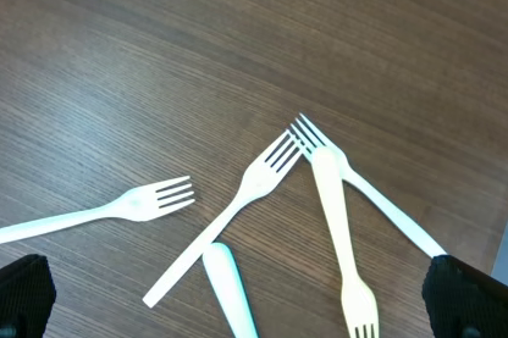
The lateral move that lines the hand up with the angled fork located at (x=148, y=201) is 7.3 cm left.
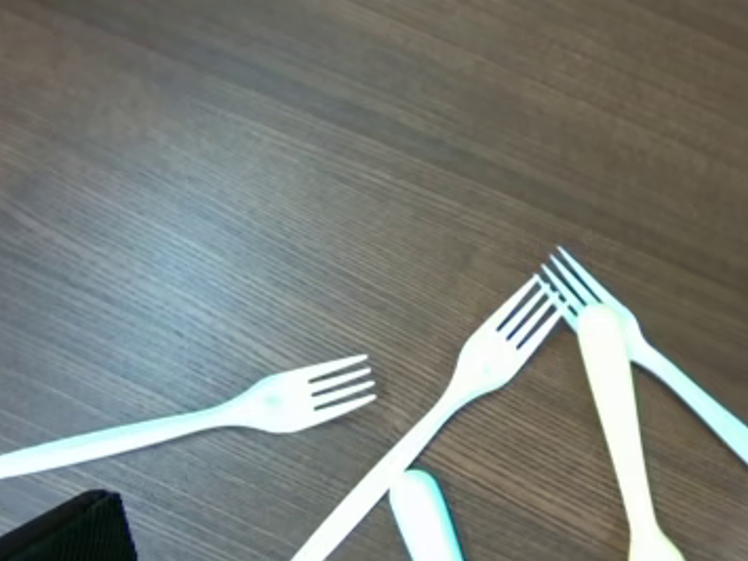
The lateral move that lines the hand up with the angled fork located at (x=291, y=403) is 7.5 cm left.
